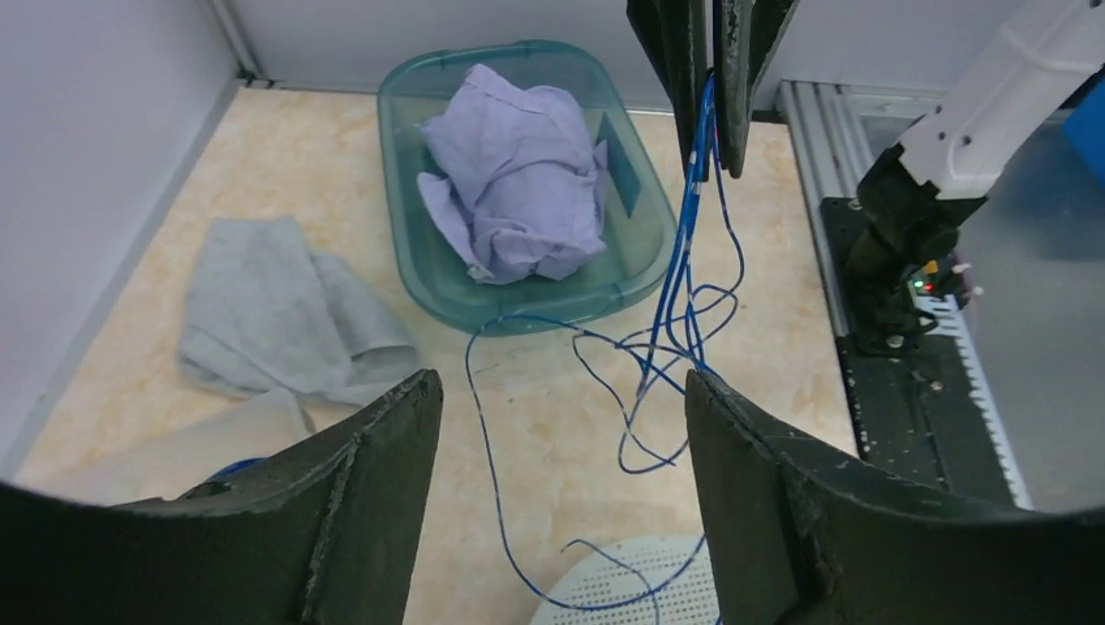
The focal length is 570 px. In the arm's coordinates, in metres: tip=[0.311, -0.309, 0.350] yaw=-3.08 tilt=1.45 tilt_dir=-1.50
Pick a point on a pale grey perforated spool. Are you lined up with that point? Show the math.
Pale grey perforated spool: at (596, 585)
Going straight down, the gripper lands at: (579, 561)
Gap right in the picture ≈ 0.010 m
Gap up in the picture ≈ -0.015 m
Picture right, in the arm's axes = (cos(yaw), sin(yaw)) = (cos(-3.08), sin(-3.08)) = (-0.998, -0.062)
Picture up, in the arm's axes = (-sin(yaw), cos(yaw)) = (0.062, -0.998)
Move = gap right · picture right + gap up · picture up = 0.010 · (-0.998, -0.062) + (-0.015) · (0.062, -0.998) = (-0.011, 0.014) m
Target = tip + move = (0.311, -0.309) + (-0.011, 0.014) = (0.300, -0.295) m
Distance to move = √((-0.011)² + 0.014²) = 0.018 m
Lined up (within 0.02 m)? 0.018 < 0.02, so yes
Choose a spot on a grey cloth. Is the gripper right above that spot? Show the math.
Grey cloth: at (293, 328)
Going straight down, the gripper lands at: (579, 561)
Gap right in the picture ≈ -0.246 m
Gap up in the picture ≈ 0.187 m
Picture right, in the arm's axes = (cos(yaw), sin(yaw)) = (cos(-3.08), sin(-3.08)) = (-0.998, -0.062)
Picture up, in the arm's axes = (-sin(yaw), cos(yaw)) = (0.062, -0.998)
Move = gap right · picture right + gap up · picture up = -0.246 · (-0.998, -0.062) + 0.187 · (0.062, -0.998) = (0.257, -0.171) m
Target = tip + move = (0.311, -0.309) + (0.257, -0.171) = (0.568, -0.480) m
Distance to move = √(0.257² + (-0.171)²) = 0.309 m
Lined up (within 0.02 m)? 0.309 ≥ 0.02, so no
